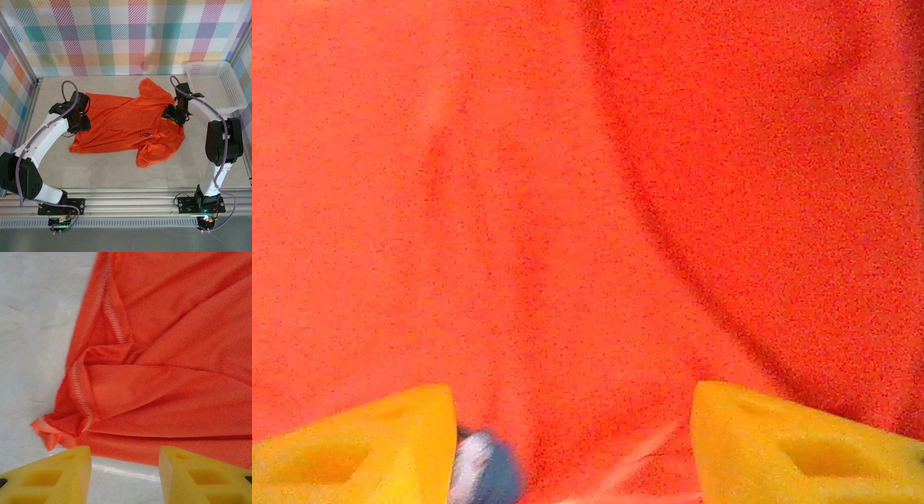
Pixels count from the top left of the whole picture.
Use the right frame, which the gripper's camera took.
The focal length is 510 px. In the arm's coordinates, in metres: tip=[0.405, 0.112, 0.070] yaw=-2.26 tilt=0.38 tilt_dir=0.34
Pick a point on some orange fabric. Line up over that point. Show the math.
Orange fabric: pixel (544, 165)
Where the gripper would land: (637, 283)
Gap right in the picture ≈ -0.029 m
Gap up in the picture ≈ 0.035 m
Picture right, in the arm's axes = (cos(yaw), sin(yaw)) = (cos(-2.26), sin(-2.26)) = (-0.636, -0.772)
Picture up, in the arm's axes = (-sin(yaw), cos(yaw)) = (0.772, -0.636)
Move = gap right × picture right + gap up × picture up = -0.029 × (-0.636, -0.772) + 0.035 × (0.772, -0.636) = (0.045, 0.000) m
Goal = tip + move = (0.405, 0.112) + (0.045, 0.000) = (0.450, 0.112) m
Length of the move = √(0.045² + 0.000²) = 0.045 m
Lined up already (within 0.02 m)? 0.045 ≥ 0.02, so no
